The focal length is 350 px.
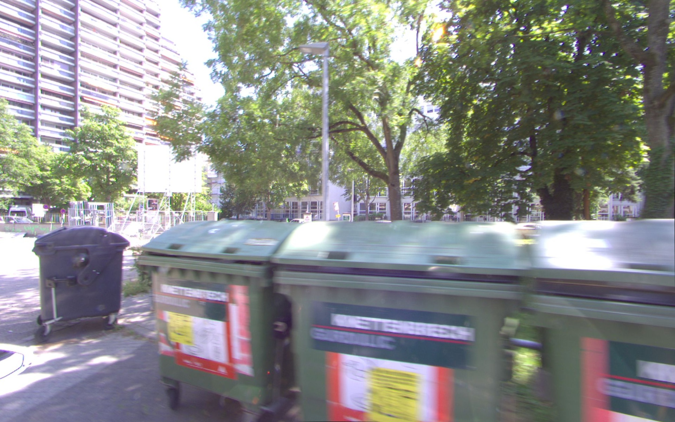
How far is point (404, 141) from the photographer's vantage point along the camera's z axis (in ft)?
43.1

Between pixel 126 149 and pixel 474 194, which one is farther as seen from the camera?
pixel 126 149

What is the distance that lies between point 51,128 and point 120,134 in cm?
4535

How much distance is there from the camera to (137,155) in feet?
102

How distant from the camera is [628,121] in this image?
11794 mm

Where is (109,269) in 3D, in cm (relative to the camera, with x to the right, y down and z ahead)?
(-316, 69, 477)

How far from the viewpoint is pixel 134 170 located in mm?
30917

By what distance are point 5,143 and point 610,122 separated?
45.0 m

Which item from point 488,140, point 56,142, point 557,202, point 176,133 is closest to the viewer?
point 176,133

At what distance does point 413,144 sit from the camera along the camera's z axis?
1934 cm

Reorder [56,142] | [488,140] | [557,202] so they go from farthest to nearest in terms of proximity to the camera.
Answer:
[56,142] > [488,140] > [557,202]

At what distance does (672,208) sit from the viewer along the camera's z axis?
7.87m

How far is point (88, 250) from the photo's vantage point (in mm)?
4619

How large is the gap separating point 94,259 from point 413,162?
1829cm

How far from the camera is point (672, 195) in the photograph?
7.89m

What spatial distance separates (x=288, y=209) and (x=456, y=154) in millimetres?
43558

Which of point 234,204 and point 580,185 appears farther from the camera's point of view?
point 234,204

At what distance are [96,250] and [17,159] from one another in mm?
37721

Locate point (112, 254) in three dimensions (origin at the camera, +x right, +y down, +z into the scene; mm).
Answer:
(-3101, 492, 4743)

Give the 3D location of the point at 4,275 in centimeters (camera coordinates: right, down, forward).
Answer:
(-927, 156, 958)

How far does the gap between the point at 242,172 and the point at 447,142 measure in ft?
34.0

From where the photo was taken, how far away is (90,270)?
4.58m

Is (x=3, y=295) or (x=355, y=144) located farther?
(x=355, y=144)
